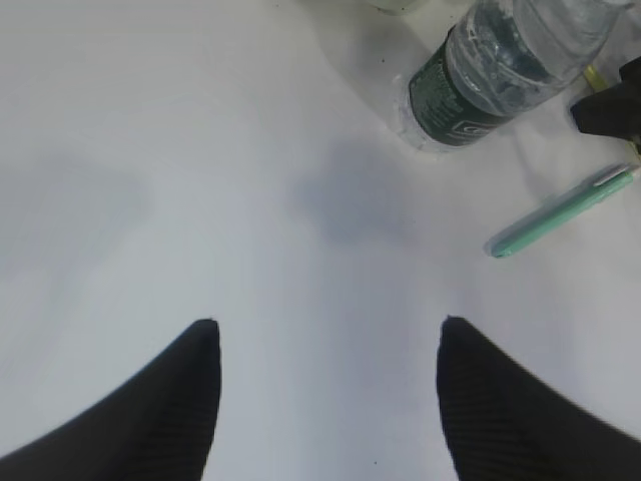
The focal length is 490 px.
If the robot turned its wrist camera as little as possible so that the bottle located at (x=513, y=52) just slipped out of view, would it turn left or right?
Left.
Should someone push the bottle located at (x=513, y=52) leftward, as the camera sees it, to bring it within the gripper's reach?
Yes.
